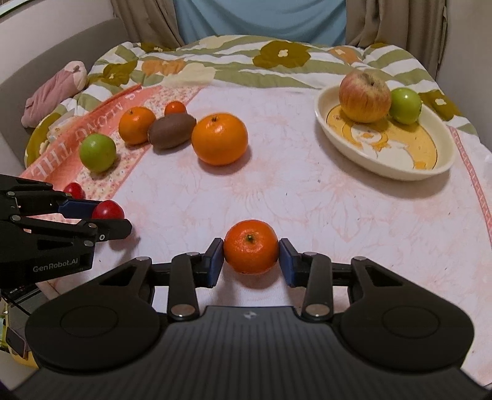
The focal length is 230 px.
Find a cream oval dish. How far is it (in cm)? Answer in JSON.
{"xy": [443, 154], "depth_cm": 21.0}
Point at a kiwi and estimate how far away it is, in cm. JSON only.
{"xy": [171, 131], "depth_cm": 26.2}
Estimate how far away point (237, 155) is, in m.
0.237
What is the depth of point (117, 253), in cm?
19.1
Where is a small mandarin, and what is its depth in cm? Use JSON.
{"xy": [251, 251], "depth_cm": 12.7}
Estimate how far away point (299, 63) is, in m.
0.785
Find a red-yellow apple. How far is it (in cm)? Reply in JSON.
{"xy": [364, 95], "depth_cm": 23.0}
